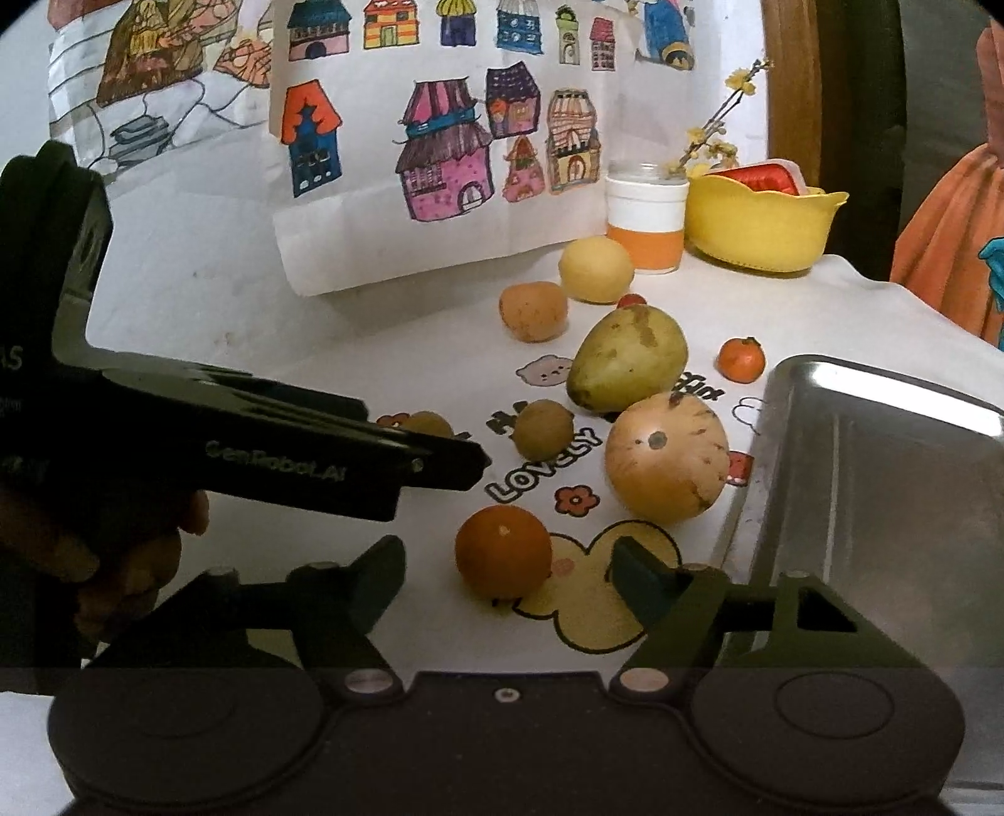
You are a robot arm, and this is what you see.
closest to lens, the green mango at (627,358) or the spotted tan round fruit at (668,458):
the spotted tan round fruit
the empty metal tray at (878,502) camera range:
17.1 cm
width of the small brown fruit at (543,430) in scene:
2.8 cm
width of the orange at (504,558):
3.2 cm
proximity winner the tangerine at (742,359) vs the small brown fruit at (543,430):
the small brown fruit
